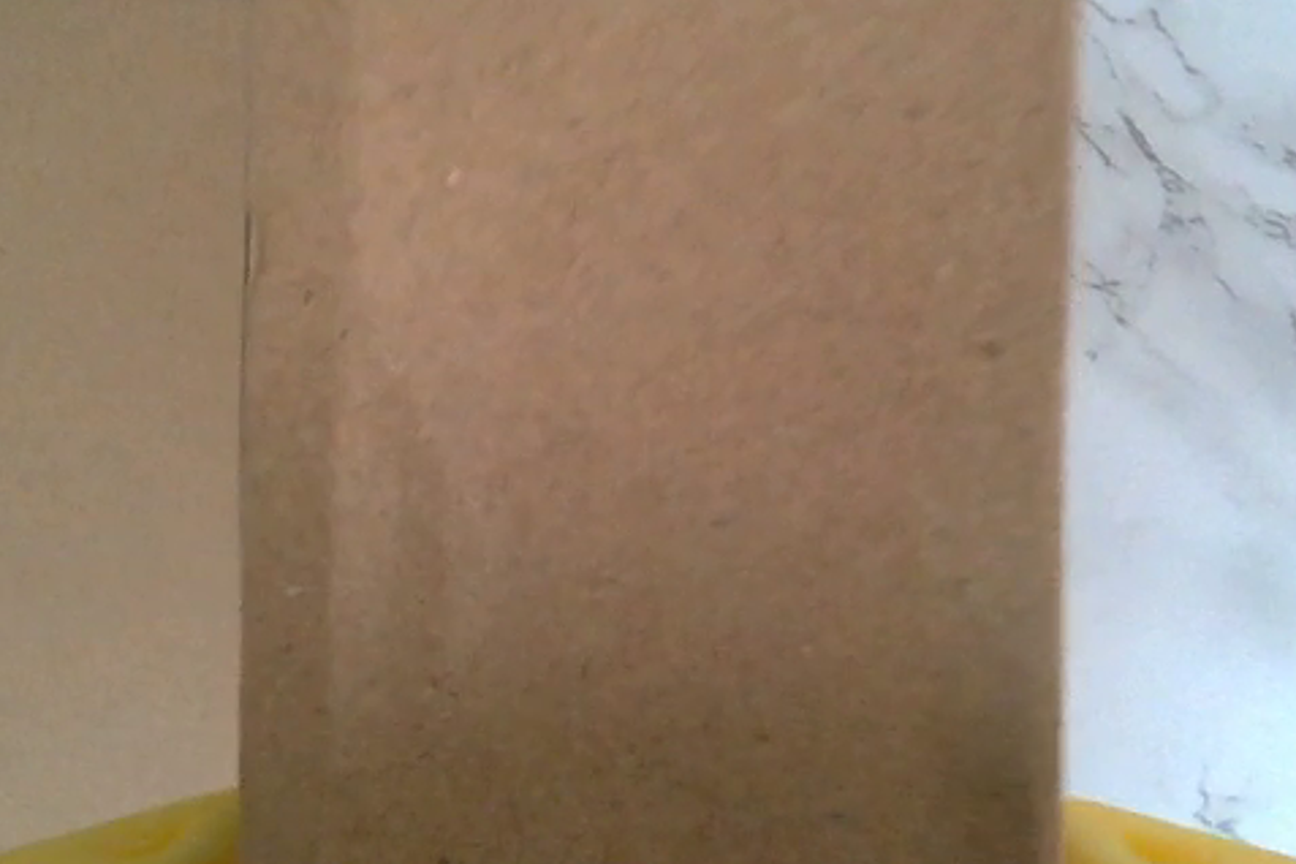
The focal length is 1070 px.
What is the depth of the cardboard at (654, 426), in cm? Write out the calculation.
Physical size ≈ 5.2 cm
Endpoints: (245, 424), (1058, 428)
Size in the image = √((1058 - 245)² + (428 - 424)²) = 813 px
Depth = focal length · physical size / size in the image = 1070 · 5.2 / 813 = 6.8 cm
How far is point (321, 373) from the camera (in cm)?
6.7
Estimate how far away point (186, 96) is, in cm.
23.0
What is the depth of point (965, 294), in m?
0.07
